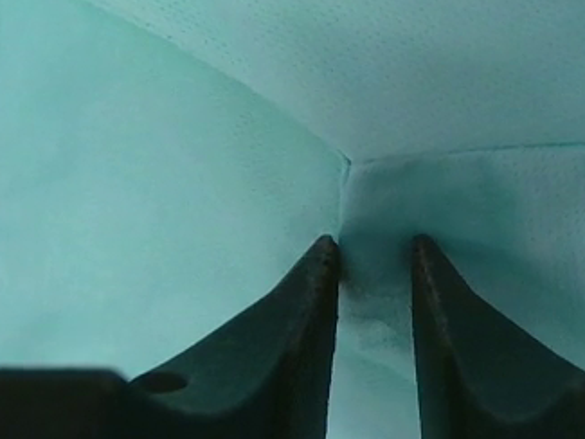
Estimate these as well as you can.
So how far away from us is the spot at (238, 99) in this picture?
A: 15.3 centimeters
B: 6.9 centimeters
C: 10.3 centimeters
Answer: A: 15.3 centimeters
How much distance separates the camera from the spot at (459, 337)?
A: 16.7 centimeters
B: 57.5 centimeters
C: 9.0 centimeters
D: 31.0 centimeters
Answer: C: 9.0 centimeters
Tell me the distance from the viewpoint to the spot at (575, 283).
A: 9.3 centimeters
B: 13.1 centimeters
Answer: B: 13.1 centimeters
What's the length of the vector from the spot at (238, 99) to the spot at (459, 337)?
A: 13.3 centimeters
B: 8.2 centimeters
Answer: B: 8.2 centimeters
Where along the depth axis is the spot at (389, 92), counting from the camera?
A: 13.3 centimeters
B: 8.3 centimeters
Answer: A: 13.3 centimeters
